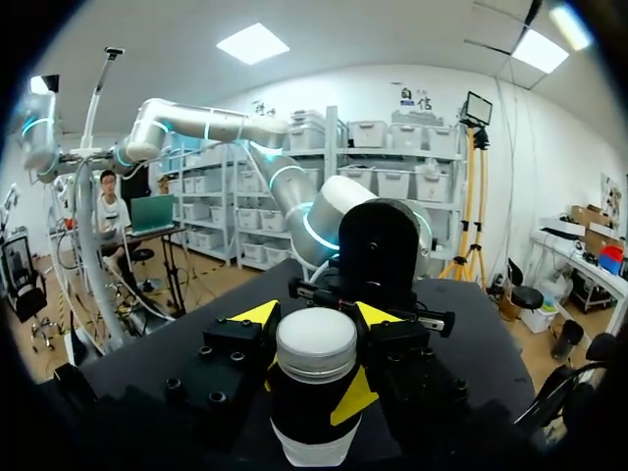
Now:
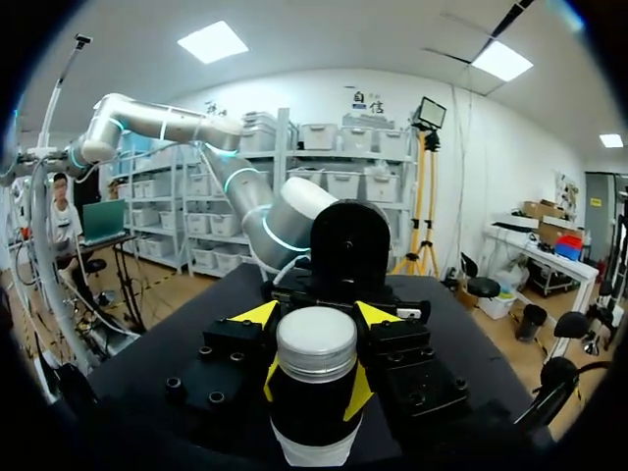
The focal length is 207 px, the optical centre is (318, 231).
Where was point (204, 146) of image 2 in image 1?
[249, 145]
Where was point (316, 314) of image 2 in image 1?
[316, 315]
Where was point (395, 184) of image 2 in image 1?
[446, 184]
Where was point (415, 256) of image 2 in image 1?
[463, 260]
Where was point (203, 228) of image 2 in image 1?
[254, 223]
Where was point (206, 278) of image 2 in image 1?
[253, 271]
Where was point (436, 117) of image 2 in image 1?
[483, 113]
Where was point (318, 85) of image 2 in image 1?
[364, 83]
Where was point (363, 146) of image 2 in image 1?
[413, 144]
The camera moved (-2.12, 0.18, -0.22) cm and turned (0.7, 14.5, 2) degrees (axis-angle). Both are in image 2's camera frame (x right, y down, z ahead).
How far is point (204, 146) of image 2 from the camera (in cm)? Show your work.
Same point in image 1: (249, 145)
Lens distortion: too large to triangulate
Depth by eye: about 49.6 cm
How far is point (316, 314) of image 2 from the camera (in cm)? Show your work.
Same point in image 1: (316, 315)
Lens distortion: small
Corrected for the turn = (316, 315) rotated by (-0.7, -14.5, -2) degrees = (265, 322)
Parallax in x = 265 - 316 = -51 px
Pixels from centre = 265 - 318 = -53 px
Depth = (focal length * move right - pixels from centre * move ahead) / parallax = (207 * (-2.12) - (-53) * (-0.22)) / (-51) = (-438.84 - 11.66) / (-51) = -450.5 / (-51) = 8.8 cm
